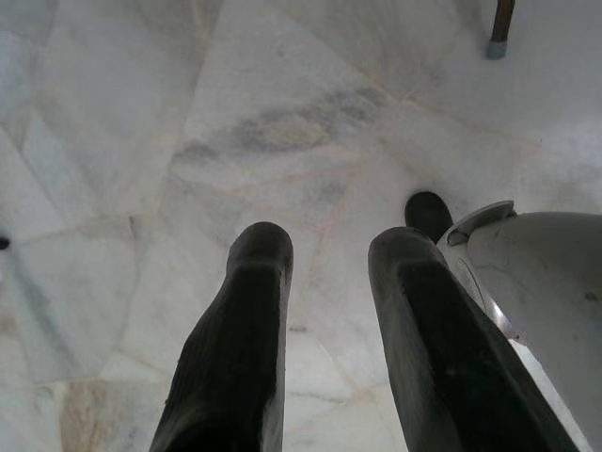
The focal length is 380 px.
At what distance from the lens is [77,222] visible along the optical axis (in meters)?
0.721

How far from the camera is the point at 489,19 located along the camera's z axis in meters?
0.540

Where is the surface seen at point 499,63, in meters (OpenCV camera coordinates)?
(0.280, -0.231, 0.544)

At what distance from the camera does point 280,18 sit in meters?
0.600

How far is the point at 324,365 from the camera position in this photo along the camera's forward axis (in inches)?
25.54

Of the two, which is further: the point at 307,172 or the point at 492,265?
the point at 307,172

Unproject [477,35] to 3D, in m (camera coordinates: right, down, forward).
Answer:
(0.249, -0.272, 0.545)

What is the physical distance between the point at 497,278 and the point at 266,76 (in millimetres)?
505

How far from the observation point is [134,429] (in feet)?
2.434

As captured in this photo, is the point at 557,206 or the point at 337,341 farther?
the point at 337,341

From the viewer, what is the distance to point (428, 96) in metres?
0.566

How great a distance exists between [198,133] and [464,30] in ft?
1.444

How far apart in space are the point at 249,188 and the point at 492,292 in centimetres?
46.7

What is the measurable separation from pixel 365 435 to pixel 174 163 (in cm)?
57.0

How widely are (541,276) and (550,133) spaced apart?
0.472 metres

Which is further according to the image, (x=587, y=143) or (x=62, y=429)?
(x=62, y=429)

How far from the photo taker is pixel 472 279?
0.947 ft

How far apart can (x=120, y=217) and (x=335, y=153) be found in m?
0.408

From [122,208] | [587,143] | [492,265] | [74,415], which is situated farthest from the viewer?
[74,415]

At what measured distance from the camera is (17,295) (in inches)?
30.36

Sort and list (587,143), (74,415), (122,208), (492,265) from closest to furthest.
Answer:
(492,265), (587,143), (122,208), (74,415)

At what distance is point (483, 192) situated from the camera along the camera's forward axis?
0.568 meters

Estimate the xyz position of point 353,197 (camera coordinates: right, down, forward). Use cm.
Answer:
(7.8, -4.4, 60.3)
